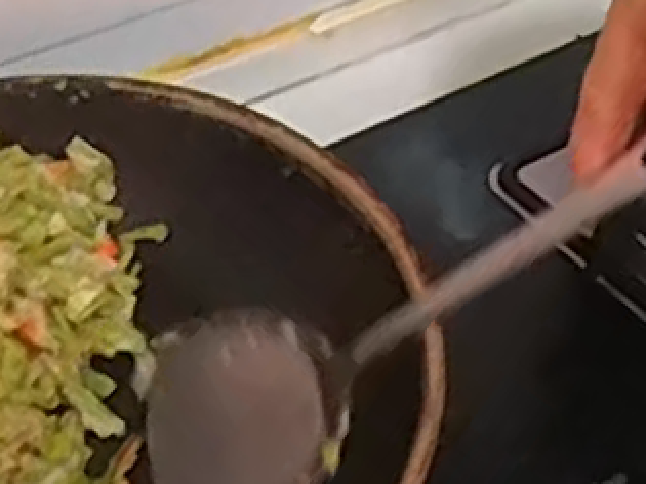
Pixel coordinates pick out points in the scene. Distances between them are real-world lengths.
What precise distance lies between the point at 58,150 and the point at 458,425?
252 millimetres

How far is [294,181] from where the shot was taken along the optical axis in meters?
0.554

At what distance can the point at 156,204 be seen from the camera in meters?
0.589

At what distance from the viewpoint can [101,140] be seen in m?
0.587

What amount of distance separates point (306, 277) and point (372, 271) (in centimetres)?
4.0

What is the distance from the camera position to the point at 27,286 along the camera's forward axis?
53.3cm

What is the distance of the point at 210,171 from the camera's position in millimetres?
573

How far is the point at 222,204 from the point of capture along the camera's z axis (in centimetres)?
57.5

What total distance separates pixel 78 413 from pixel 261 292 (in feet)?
0.346

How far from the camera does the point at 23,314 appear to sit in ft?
1.732

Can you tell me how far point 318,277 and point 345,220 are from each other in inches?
1.38

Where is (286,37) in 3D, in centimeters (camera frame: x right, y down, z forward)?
(-2.6, -14.4, 81.4)

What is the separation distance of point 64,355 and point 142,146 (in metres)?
0.116

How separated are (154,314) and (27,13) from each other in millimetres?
226

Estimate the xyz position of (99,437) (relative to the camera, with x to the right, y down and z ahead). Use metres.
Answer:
(-0.102, 0.089, 0.530)

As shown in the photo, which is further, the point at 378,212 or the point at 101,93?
the point at 101,93

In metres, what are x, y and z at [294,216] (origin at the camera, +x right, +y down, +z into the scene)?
(-0.014, -0.012, 0.557)

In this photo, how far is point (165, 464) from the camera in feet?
1.640

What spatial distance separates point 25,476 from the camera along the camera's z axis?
480mm
